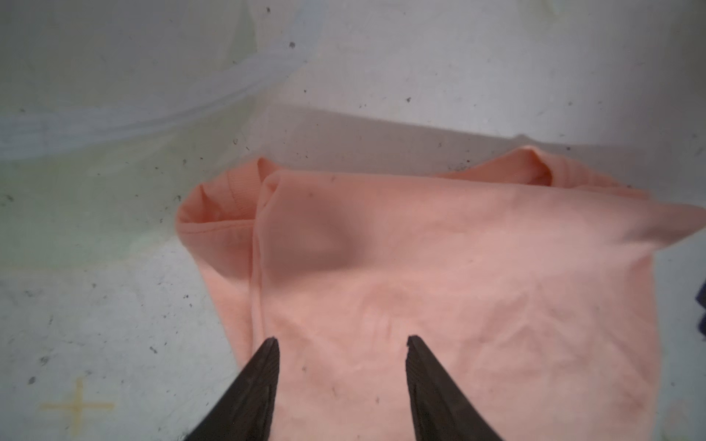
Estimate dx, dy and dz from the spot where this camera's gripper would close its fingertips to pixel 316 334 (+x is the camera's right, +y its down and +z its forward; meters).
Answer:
(-0.015, 0.010, 0.039)

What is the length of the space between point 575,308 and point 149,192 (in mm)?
252

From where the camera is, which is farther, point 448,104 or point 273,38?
point 448,104

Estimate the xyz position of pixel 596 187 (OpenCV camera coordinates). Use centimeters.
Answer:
(16.6, -1.5, 16.4)

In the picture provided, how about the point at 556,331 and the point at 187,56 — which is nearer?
the point at 187,56

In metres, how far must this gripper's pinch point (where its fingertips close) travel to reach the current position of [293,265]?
0.04

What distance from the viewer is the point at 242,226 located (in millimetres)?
118

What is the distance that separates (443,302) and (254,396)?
0.350 ft

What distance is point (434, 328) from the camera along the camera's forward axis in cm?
14.1

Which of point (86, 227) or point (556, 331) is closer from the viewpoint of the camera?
point (86, 227)

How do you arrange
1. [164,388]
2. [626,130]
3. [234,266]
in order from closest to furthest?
1. [234,266]
2. [164,388]
3. [626,130]

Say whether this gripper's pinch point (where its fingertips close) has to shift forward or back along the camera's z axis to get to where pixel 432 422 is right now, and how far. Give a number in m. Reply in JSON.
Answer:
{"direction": "back", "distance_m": 0.021}

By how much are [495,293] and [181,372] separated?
0.19 m

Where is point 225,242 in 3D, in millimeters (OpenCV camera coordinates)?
(-56, 13, 117)

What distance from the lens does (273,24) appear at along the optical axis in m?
0.13

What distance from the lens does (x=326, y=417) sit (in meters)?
0.14

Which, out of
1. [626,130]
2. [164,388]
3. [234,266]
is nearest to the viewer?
[234,266]

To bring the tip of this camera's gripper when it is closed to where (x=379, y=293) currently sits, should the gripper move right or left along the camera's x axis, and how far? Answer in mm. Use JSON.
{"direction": "right", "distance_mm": 19}

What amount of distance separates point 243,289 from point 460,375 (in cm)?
13.2

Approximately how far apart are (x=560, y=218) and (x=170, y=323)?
0.714ft

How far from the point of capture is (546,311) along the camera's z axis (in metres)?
0.15

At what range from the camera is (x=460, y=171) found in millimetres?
161

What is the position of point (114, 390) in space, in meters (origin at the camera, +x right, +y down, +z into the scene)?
(-0.128, 0.093, 0.138)

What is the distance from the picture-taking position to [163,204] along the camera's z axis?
132 mm

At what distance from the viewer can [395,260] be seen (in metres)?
0.12

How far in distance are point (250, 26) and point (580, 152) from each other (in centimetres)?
22.9

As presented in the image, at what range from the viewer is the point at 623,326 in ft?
0.52
